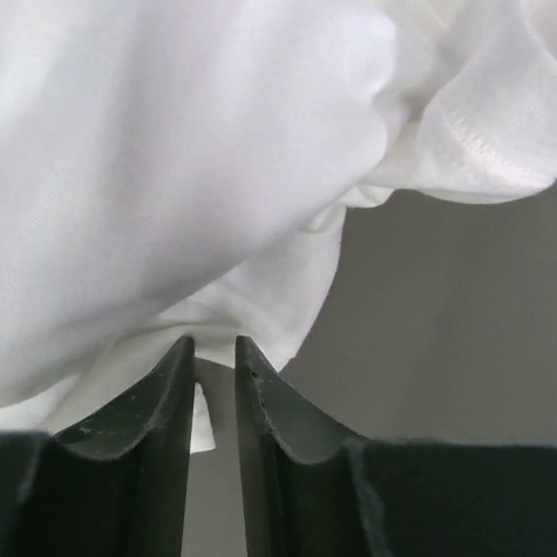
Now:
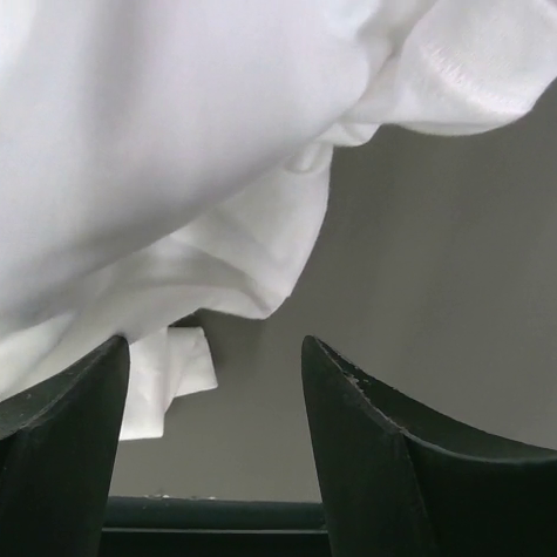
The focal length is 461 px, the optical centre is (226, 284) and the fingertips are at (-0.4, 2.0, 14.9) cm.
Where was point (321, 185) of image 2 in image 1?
[333, 246]
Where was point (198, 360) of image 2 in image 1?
[199, 419]
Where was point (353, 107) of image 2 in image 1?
[371, 172]
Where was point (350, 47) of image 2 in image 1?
[367, 113]
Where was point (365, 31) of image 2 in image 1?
[382, 97]
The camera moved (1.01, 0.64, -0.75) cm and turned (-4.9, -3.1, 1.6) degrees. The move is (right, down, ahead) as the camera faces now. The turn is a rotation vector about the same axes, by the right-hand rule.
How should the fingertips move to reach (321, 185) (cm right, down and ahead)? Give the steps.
In image 1: (333, 246)
Lens distortion: small
With the camera's turn undone = (333, 246) rotated by (4.9, 3.1, -1.6) degrees = (359, 202)
Disparity in x = 359 − 321 = 38 px
Pixels from centre = 359 − 226 = 133 px
Depth = (focal length × move right − pixels from centre × move ahead) ÷ disparity = (461 × 1.01 − 133 × (-0.75)) ÷ 38 = (465.61 − (-99.75)) ÷ 38 = 565.36 ÷ 38 = 14.9 cm
Right of the camera = (x − centre x) × depth ÷ focal length = (321 − 226) × 14.9 ÷ 461 = 3.1 cm
Down from the camera = (y − centre y) × depth ÷ focal length = (185 − 284) × 14.9 ÷ 461 = -3.2 cm
Offset = (right, down, depth) − fingertips = (3.1, -3.2, 14.9) − (-0.4, 2.0, 14.9) = (3.5, -5.2, 0.0) cm
Between the fingers? no
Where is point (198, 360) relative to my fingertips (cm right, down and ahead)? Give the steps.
In image 1: (199, 419)
Lens distortion: small
With the camera's turn undone = (199, 419) rotated by (4.9, 3.1, -1.6) degrees = (227, 377)
Disparity in x = 227 − 198 = 29 px
Pixels from centre = 227 − 226 = 1 px
Depth = (focal length × move right − pixels from centre × move ahead) ÷ disparity = (461 × 1.01 − 1 × (-0.75)) ÷ 29 = (465.61 − (-0.75)) ÷ 29 = 466.36 ÷ 29 = 16.1 cm
Right of the camera = (x − centre x) × depth ÷ focal length = (198 − 226) × 16.1 ÷ 461 = -1.0 cm
Down from the camera = (y − centre y) × depth ÷ focal length = (360 − 284) × 16.1 ÷ 461 = 2.7 cm
Offset = (right, down, depth) − fingertips = (-1.0, 2.7, 16.1) − (-0.4, 2.0, 14.9) = (-0.6, 0.7, 1.2) cm
Between the fingers? maybe
